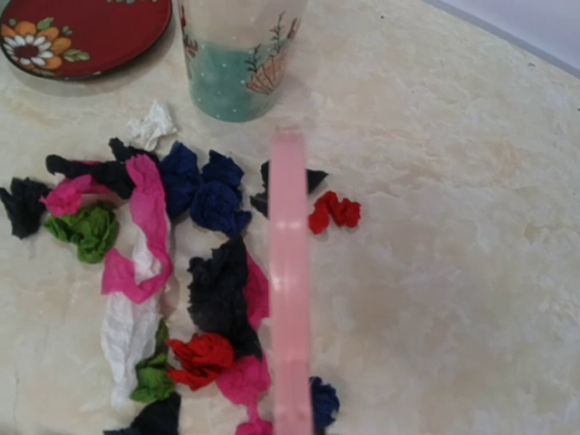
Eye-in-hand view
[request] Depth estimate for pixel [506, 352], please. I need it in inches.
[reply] Somewhere near 12.6 in.
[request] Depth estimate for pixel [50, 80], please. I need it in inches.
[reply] Somewhere near 14.3 in.
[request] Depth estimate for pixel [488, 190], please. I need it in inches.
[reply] Somewhere near 15.0 in.
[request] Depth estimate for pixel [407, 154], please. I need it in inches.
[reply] Somewhere near 15.1 in.
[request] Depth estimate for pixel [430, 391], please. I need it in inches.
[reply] Somewhere near 11.8 in.
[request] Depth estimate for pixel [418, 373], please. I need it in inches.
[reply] Somewhere near 12.0 in.
